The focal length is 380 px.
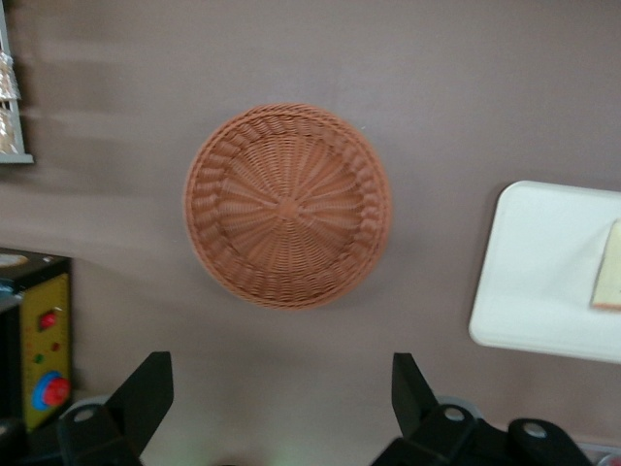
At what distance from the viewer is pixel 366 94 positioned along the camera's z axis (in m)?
0.544

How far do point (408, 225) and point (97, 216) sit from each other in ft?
1.612

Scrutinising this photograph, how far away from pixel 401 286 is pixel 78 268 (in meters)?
0.530

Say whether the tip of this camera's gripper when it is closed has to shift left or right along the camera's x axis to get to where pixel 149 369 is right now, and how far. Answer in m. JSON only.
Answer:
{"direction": "left", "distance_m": 0.045}

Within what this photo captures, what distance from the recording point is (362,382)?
2.096ft

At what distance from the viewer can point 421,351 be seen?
0.623 metres

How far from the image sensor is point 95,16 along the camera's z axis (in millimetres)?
538

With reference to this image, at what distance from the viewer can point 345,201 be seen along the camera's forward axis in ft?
1.844

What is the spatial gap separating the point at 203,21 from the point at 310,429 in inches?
26.62

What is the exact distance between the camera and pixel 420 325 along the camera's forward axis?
2.012ft

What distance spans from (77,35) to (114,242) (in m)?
0.308

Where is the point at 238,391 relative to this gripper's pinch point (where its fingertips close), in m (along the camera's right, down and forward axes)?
(-0.118, 0.215, 0.489)

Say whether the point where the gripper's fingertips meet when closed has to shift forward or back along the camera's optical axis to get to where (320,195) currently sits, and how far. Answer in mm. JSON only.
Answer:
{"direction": "forward", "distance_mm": 401}

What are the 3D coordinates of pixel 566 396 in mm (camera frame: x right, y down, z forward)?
(425, 266, 628)

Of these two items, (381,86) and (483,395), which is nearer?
(381,86)

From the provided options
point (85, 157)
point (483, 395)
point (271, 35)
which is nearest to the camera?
point (271, 35)

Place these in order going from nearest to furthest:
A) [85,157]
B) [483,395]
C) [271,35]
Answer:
[271,35] → [85,157] → [483,395]

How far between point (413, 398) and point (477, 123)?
524 mm

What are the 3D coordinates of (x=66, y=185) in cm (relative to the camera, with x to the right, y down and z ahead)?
(-39.0, -8.2, 59.0)

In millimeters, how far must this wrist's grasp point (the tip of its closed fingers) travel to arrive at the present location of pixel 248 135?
426

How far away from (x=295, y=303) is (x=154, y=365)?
0.423 meters

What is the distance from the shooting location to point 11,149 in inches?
21.64

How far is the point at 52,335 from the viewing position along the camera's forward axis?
583mm

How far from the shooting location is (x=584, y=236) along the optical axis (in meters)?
0.569

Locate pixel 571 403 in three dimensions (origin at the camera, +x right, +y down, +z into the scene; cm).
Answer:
(43.4, 27.8, 63.0)

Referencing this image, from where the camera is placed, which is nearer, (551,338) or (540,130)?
(540,130)

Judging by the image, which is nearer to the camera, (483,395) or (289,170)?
(289,170)
